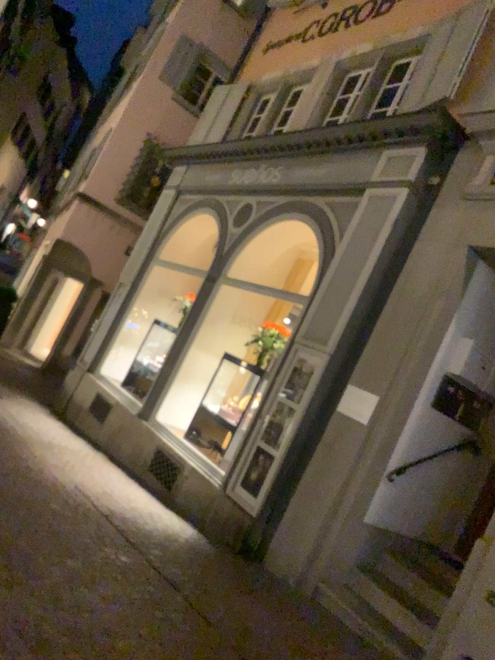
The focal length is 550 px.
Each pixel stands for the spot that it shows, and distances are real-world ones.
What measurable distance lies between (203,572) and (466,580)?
1805 millimetres

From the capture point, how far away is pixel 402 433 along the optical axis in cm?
463

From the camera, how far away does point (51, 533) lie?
11.7ft

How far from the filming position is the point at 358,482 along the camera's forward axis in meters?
4.49

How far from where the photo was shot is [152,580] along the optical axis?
11.5 ft

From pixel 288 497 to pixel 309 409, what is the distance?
31.3 inches

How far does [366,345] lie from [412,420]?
0.76 meters

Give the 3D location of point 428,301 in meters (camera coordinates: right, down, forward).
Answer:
(1.51, -0.18, 4.63)

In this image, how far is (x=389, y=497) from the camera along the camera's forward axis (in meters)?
4.71

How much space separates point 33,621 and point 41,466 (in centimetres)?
267

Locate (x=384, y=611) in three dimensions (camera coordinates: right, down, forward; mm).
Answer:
(1021, 2141, 4125)

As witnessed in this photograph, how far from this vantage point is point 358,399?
186 inches

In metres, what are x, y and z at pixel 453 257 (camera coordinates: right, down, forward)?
(1.70, -0.54, 4.57)

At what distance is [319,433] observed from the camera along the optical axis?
4938mm

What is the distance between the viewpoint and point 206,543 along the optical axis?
16.2 ft

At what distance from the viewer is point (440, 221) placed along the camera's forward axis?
15.8 feet
